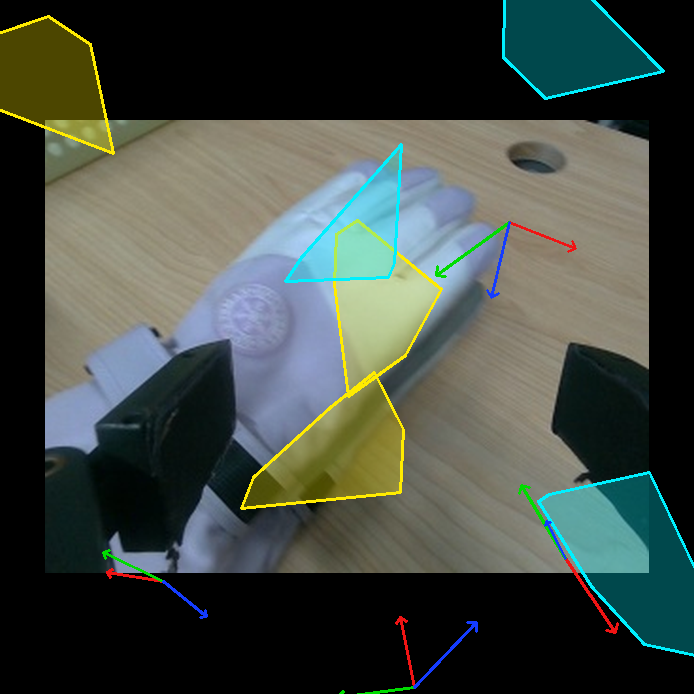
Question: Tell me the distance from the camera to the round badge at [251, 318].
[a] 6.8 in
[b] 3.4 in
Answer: [a]

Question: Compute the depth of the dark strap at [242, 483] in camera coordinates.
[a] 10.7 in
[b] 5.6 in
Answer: [b]

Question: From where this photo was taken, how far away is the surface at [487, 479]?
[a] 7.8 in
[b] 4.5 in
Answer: [a]

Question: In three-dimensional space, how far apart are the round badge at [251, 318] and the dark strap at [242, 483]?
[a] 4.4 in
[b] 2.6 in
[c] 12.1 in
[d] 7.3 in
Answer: [b]

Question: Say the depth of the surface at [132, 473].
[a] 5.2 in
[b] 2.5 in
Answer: [b]

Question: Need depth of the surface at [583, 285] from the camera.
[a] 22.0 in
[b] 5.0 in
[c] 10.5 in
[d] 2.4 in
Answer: [c]

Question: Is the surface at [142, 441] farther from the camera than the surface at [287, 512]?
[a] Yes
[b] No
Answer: [b]

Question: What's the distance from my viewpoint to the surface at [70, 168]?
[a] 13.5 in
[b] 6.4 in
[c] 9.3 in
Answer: [a]

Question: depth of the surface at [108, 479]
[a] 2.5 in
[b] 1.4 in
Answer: [a]

